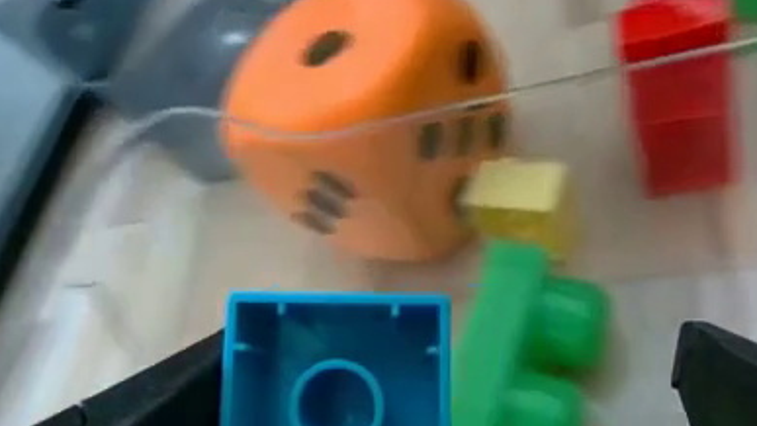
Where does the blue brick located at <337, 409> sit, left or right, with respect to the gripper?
left
